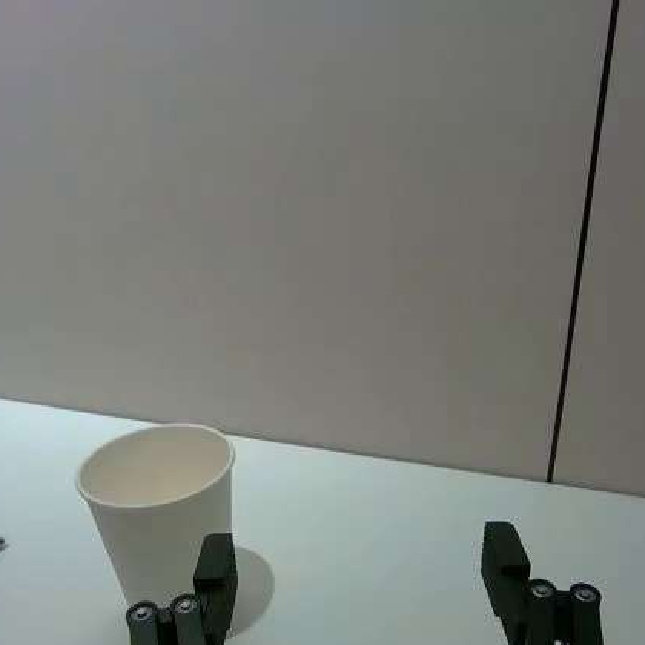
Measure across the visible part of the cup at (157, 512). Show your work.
Actual size ≈ 7.7 cm
Endpoints: (101, 537), (231, 480)
Size in pixels = sqrt((231 - 101)^2 + (537 - 480)^2) = 142 px
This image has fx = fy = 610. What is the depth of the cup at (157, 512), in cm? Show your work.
Distance from the camera = focal length * actual size / size in pixels = 610 * 7.7 / 142 = 33.1 cm
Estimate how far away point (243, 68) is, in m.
0.446
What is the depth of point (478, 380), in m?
0.493
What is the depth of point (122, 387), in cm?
61.8
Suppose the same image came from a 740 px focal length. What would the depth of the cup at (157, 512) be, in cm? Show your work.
Distance from the camera = focal length * actual size / size in pixels = 740 * 7.7 / 142 = 40.1 cm
